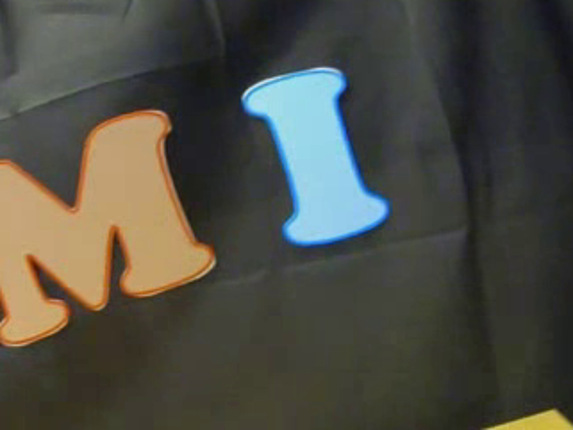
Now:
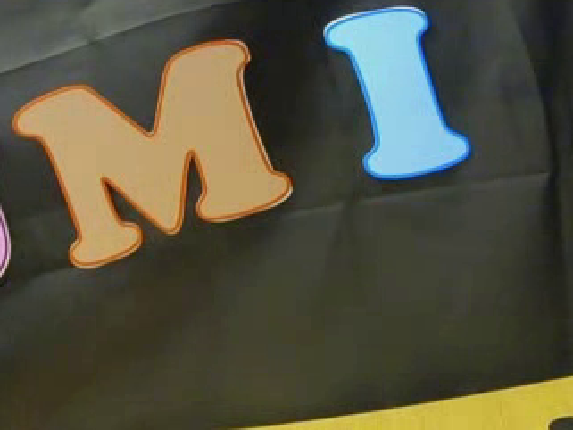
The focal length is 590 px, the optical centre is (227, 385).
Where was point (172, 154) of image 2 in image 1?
[95, 230]
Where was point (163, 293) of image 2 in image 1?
[92, 367]
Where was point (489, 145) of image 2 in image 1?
[407, 205]
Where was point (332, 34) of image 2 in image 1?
[251, 100]
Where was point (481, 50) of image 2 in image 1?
[397, 108]
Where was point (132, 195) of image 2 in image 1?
[57, 272]
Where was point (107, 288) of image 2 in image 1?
[38, 363]
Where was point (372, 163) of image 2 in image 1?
[292, 230]
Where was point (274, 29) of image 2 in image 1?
[194, 97]
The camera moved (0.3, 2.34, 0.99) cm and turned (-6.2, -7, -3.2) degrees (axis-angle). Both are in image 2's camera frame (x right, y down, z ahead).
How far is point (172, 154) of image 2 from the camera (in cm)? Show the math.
Match in image 1: (95, 230)
Lens distortion: too large to triangulate
Depth: about 78.0 cm
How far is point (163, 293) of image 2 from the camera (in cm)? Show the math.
Match in image 1: (92, 367)
Lens distortion: too large to triangulate
Depth: about 87.5 cm
